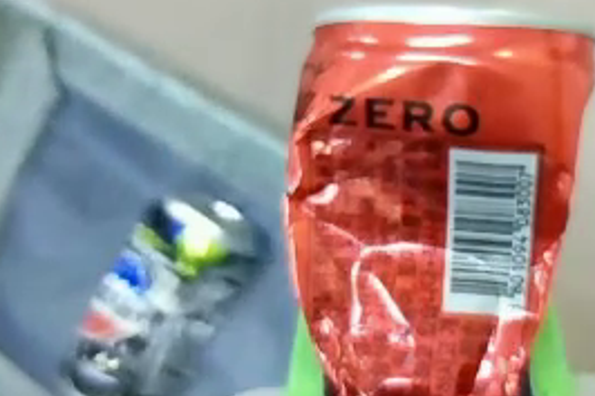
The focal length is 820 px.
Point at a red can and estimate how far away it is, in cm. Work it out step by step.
Pixel: (444, 242)
Edge pixels: (293, 285), (541, 321)
Apparent size = sqrt((541 - 293)^2 + (321 - 285)^2) = 251 px
True size ≈ 3.6 cm
Depth = focal length * true size / apparent size = 820 * 3.6 / 251 = 11.8 cm
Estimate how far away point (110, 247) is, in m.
0.415
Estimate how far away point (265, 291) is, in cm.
39.1
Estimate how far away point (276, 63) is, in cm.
41.6
